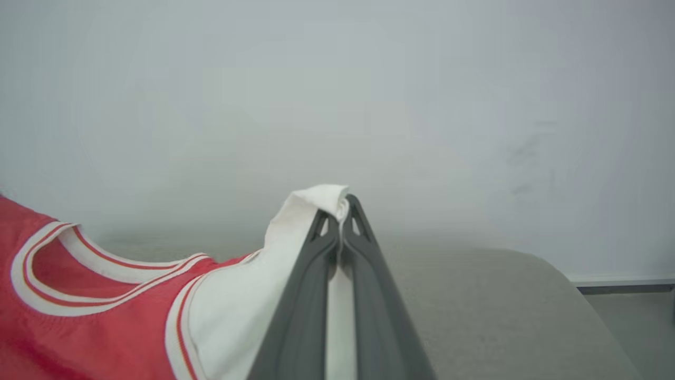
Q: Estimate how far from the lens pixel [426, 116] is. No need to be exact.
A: about 48 centimeters
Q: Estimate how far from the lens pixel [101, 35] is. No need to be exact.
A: about 44 centimeters
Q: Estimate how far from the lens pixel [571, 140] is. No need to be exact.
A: about 48 centimeters
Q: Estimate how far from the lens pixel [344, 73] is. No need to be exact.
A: about 45 centimeters
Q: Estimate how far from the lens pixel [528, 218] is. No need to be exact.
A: about 58 centimeters
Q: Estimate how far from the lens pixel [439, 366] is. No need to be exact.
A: about 29 centimeters
